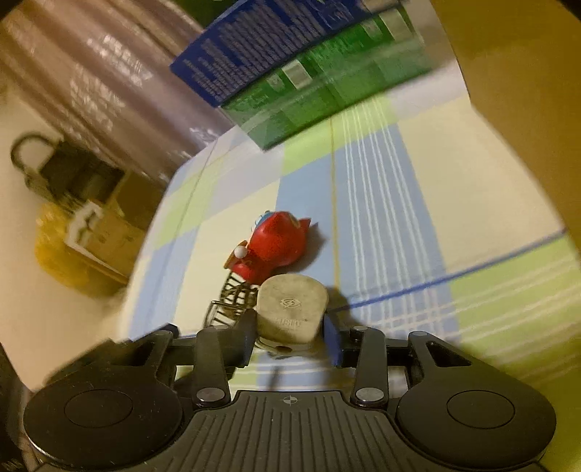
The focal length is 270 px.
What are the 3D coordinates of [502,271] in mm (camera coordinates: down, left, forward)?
(12, -124, 123)

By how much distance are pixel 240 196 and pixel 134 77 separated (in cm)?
136.5

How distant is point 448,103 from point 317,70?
0.151m

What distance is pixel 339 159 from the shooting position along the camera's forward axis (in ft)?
0.869

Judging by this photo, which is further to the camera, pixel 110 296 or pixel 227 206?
pixel 110 296

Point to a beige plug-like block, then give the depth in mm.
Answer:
[291,309], 134 mm

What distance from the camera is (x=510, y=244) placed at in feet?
0.412

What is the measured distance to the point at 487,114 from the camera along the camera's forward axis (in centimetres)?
15.8

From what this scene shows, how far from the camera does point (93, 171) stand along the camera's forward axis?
1483 mm

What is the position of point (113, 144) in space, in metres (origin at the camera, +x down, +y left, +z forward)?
(-0.706, 1.169, 1.421)

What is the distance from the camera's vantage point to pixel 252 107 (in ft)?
1.029

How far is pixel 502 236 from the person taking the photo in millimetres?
131

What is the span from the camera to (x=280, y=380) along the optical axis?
182 millimetres

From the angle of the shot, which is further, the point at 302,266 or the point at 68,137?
the point at 68,137

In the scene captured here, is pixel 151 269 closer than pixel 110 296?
Yes

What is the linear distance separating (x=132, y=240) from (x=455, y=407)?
4.044ft

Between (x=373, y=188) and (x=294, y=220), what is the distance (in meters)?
0.073

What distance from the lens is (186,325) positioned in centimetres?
28.7
